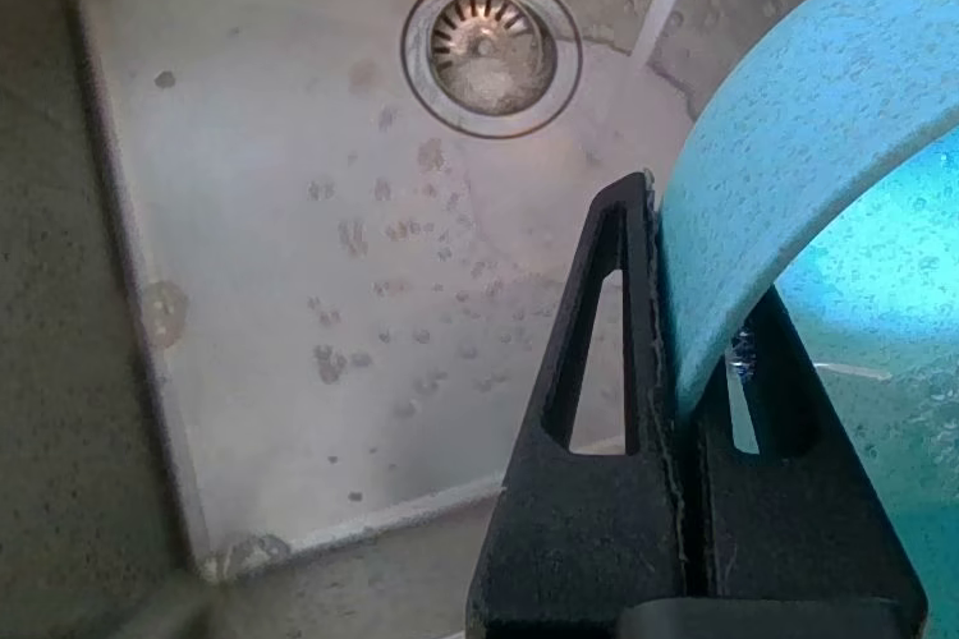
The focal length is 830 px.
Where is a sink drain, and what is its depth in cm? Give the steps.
Pixel: (490, 37)
Opposite edges: (403, 53), (579, 53)
Size in the image = 579 - 403 = 176 px
Actual size: about 11.2 cm
Depth = focal length * actual size / size in the image = 830 * 11.2 / 176 = 52.8 cm
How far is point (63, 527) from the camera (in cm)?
31.9
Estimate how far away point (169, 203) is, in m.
0.469
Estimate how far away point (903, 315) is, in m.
0.186
